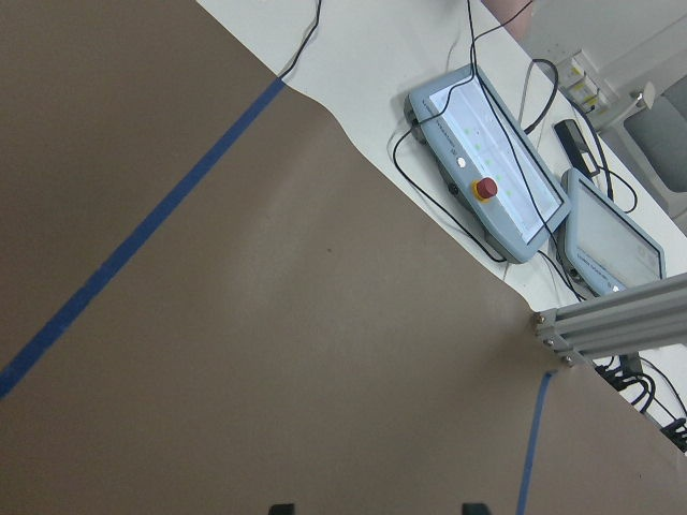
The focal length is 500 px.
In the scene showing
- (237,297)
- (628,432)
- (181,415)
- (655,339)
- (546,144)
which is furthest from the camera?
(546,144)

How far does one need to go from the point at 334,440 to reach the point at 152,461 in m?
0.128

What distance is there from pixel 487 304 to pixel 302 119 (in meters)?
0.261

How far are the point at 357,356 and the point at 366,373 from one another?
0.015 m

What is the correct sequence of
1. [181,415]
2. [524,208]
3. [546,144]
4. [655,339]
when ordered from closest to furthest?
[181,415]
[655,339]
[524,208]
[546,144]

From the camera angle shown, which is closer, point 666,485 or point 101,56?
point 101,56

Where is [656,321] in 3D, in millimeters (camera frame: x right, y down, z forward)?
(286, 56, 456)

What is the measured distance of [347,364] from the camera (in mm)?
392

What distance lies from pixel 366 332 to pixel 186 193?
0.587 ft

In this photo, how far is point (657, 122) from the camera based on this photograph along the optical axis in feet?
6.597

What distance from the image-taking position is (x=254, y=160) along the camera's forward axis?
0.406 metres

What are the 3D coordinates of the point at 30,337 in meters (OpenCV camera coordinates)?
(-0.175, 0.043, 0.278)

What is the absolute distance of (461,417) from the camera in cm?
44.1

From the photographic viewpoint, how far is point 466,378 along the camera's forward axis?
18.19 inches

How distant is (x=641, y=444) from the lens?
23.33 inches

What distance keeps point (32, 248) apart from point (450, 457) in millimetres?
346

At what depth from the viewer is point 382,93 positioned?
0.708 meters

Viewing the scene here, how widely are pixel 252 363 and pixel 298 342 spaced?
0.135 feet

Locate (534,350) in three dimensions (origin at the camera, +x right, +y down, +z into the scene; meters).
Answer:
(0.202, 0.096, 0.532)

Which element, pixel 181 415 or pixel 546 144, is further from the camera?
pixel 546 144

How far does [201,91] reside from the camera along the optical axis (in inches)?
15.73

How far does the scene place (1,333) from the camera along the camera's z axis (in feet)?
0.888
